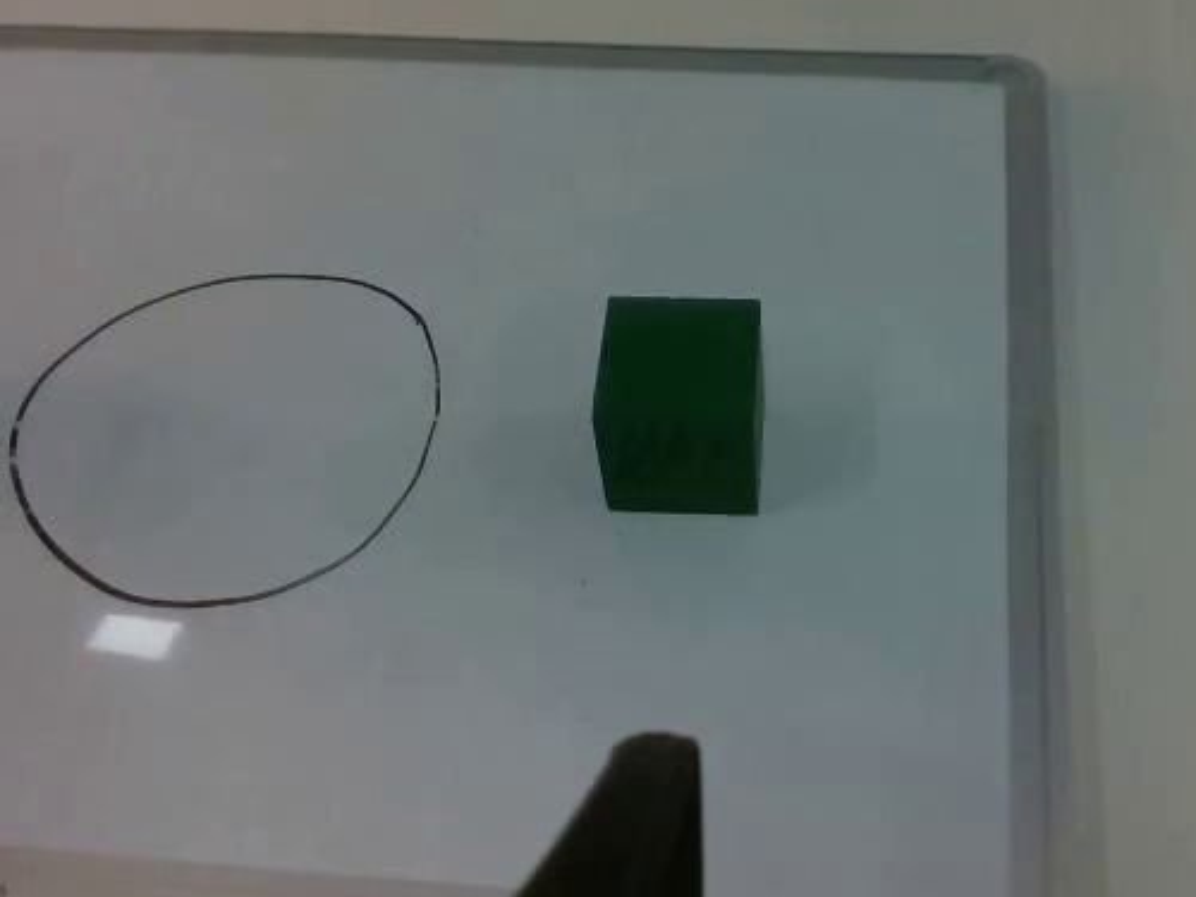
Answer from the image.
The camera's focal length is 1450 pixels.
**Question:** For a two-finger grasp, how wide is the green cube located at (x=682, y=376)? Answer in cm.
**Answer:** Best guess: 5.0 centimetres.

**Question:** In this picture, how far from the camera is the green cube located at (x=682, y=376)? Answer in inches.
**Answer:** The depth is 17.2 inches.

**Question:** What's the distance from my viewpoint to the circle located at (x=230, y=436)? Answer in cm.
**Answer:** It's about 49.8 centimetres away.

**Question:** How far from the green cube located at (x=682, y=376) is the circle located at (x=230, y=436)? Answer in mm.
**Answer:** Roughly 169 millimetres in a straight line.

